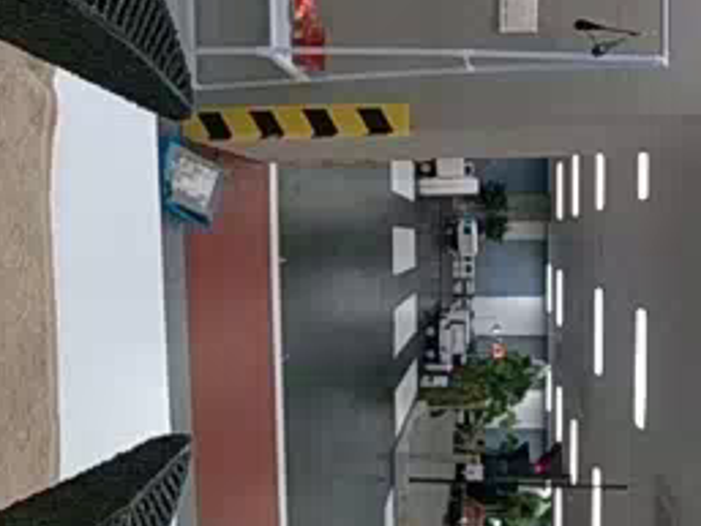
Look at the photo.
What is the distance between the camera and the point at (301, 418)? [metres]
around 3.616 metres
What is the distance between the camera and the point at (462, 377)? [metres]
around 9.238 metres
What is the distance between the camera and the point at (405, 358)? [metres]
around 7.497 metres
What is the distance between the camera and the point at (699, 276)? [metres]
around 4.274 metres
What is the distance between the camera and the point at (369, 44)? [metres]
around 1.991 metres
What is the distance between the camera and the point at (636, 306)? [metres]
around 6.209 metres
